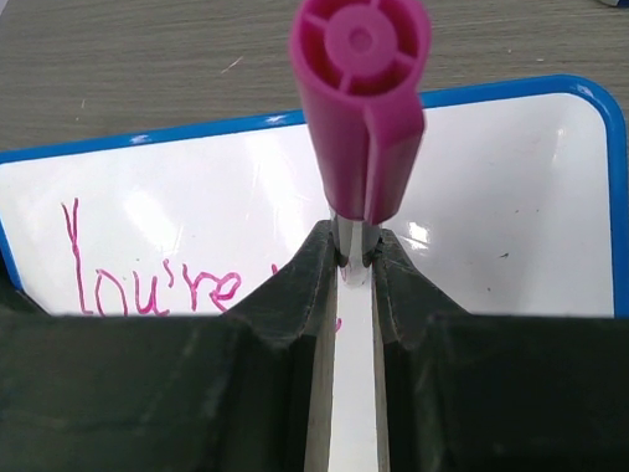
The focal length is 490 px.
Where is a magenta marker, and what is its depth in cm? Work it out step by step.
Location: (360, 36)
Endpoints: (305, 116), (422, 116)
Apparent size = 422 - 305 = 117 px
Real size ≈ 1.4 cm
Distance = focal length * real size / apparent size = 490 * 1.4 / 117 = 5.9 cm
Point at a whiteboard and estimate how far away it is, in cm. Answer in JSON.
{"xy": [173, 220], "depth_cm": 21.8}
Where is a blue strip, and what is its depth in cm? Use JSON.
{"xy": [558, 83], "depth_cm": 15.8}
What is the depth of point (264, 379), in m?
0.048
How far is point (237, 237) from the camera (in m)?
0.210
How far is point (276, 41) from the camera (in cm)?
41.0
